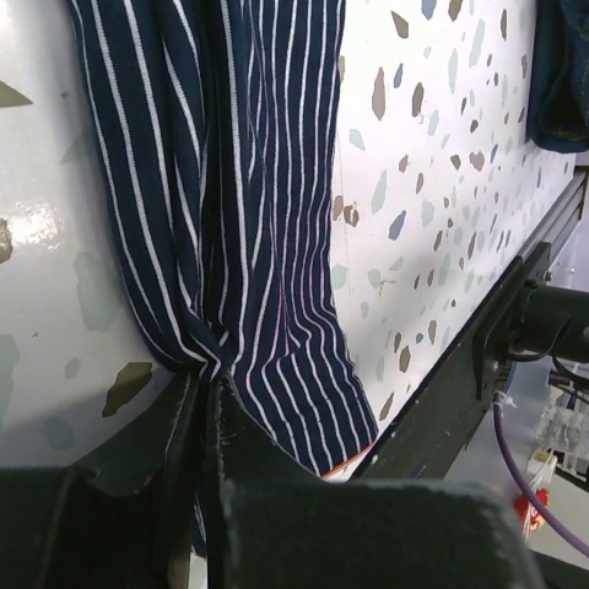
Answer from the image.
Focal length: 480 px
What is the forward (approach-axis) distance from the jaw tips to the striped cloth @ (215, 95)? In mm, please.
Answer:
30
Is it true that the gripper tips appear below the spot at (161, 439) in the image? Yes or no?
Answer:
no
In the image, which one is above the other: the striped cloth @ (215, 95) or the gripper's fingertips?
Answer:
the striped cloth @ (215, 95)
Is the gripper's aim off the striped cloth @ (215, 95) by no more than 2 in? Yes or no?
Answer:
no
